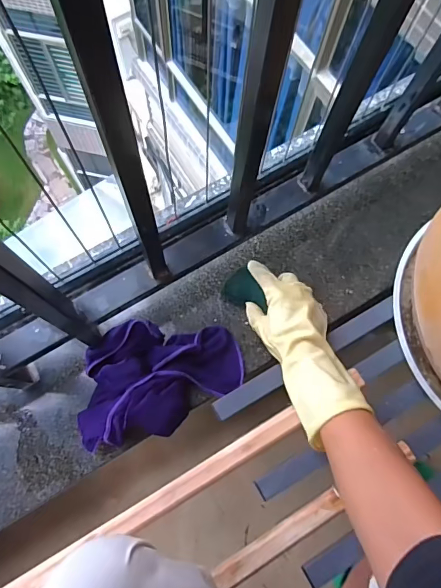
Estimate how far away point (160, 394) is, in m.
0.539
